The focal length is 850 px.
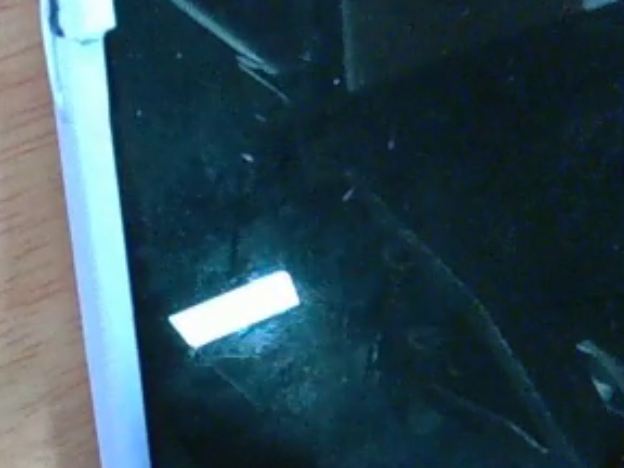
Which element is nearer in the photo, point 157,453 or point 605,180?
point 157,453

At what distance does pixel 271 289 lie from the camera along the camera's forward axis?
0.086 metres

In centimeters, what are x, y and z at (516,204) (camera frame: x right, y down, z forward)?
(2.3, -0.3, 10.0)

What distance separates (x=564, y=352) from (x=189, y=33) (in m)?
0.063

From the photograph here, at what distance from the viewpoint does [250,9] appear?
7.9 cm

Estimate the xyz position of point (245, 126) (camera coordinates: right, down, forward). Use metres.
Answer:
(-0.006, -0.010, 0.082)

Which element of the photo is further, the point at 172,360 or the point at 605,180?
the point at 605,180

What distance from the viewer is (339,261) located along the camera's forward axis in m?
0.090

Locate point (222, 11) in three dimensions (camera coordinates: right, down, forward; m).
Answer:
(-0.008, -0.020, 0.078)

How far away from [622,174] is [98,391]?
0.068 m

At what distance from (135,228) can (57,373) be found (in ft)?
0.068

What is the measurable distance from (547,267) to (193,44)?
0.052m

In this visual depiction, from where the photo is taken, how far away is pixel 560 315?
0.353 feet

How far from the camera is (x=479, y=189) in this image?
0.097m

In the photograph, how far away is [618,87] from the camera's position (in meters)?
0.104

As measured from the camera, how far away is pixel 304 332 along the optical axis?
89 millimetres

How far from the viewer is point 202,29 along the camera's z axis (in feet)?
0.254

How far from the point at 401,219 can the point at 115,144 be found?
1.29 inches

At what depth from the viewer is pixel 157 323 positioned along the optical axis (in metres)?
0.081
